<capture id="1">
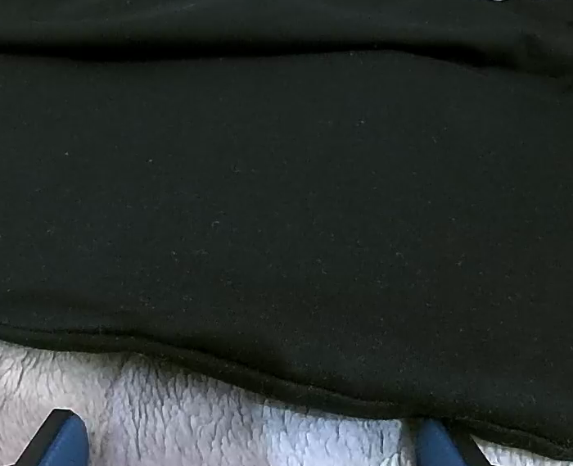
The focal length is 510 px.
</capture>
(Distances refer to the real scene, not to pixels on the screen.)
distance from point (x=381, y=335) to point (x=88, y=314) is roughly 73 mm
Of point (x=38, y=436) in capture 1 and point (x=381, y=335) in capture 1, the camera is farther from point (x=381, y=335) in capture 1.
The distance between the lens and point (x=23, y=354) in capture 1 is 119 mm.
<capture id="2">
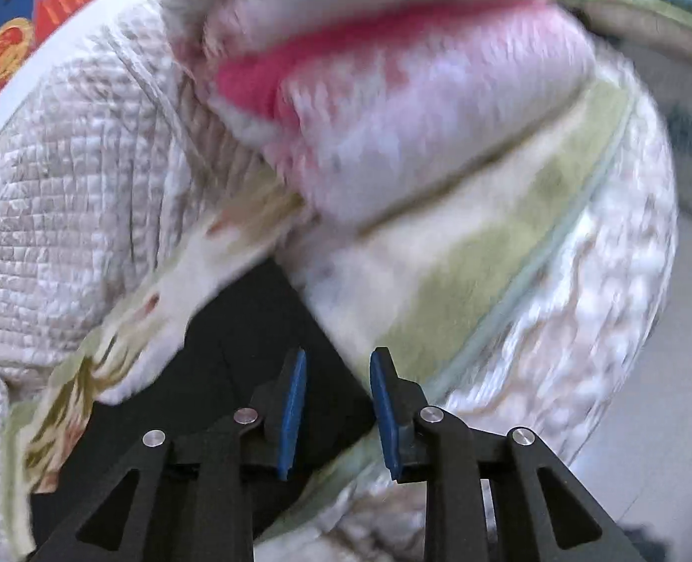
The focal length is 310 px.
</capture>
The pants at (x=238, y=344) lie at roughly 223 mm from the camera.
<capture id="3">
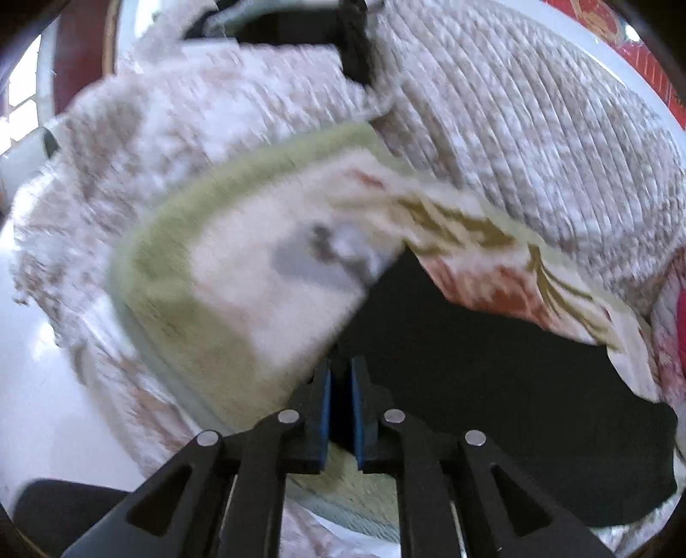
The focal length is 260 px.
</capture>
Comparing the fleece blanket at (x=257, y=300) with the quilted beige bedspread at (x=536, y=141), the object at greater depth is the quilted beige bedspread.
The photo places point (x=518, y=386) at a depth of 168 mm.
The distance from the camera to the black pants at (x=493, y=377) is 169 mm.
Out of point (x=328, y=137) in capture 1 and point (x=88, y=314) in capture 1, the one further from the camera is point (x=328, y=137) in capture 1.
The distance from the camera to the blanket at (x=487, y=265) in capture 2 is 191 mm.
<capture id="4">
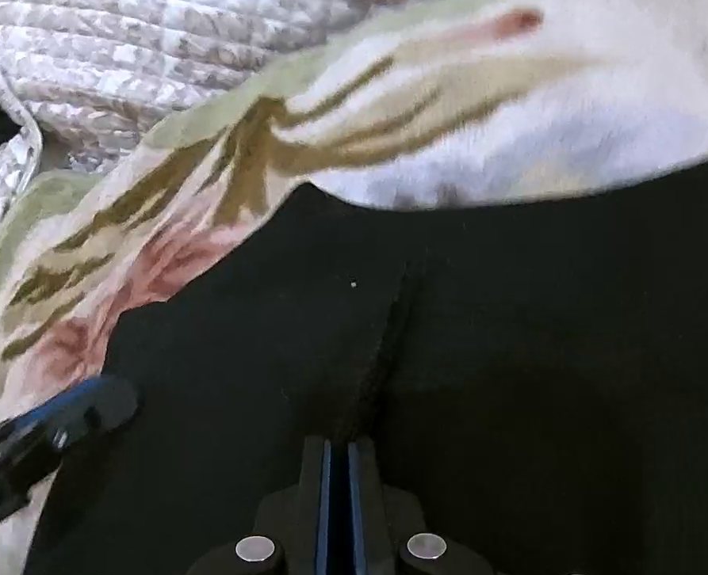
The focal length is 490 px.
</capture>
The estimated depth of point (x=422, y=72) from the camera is 252 mm.
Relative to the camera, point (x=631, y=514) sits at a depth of 88 mm.
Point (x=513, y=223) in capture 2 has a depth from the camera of 203 mm.
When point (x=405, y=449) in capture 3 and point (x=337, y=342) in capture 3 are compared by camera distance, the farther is point (x=337, y=342) in capture 3.
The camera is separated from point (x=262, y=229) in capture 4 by 215 mm.
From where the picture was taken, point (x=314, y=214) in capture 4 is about 202 mm away.
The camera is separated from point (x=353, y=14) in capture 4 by 389 mm.
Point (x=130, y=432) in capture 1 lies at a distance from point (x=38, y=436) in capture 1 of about 24 mm.
